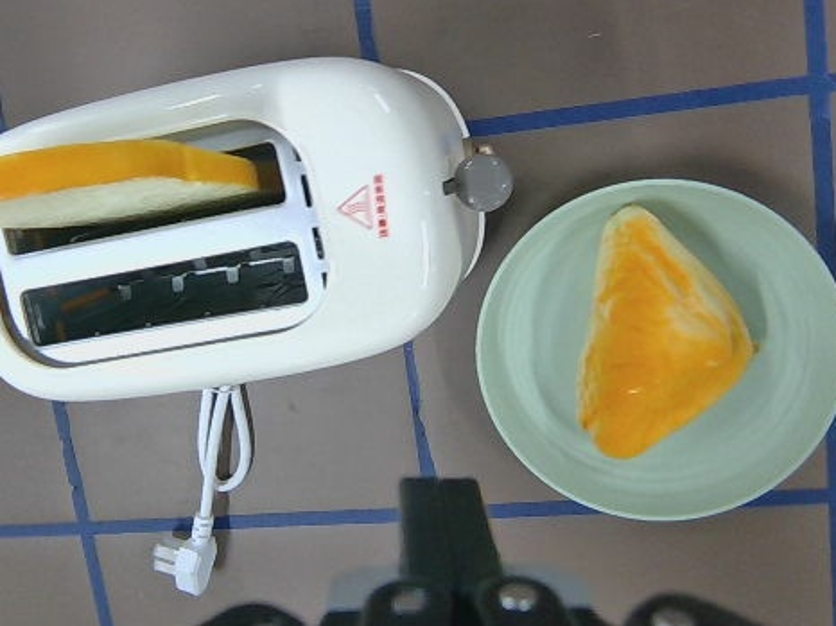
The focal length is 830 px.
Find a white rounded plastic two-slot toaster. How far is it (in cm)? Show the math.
Pixel: (323, 271)
Edge pixels: (203, 78), (263, 377)
Span in pixels = √((263 − 203)² + (377 − 78)²) = 305 px
Physical span ≈ 12.6 cm
Depth = focal length × physical span / span in pixels = 830 × 12.6 / 305 = 34.3 cm
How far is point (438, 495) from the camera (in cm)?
14.8
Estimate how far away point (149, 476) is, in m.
0.563
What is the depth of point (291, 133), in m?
0.331
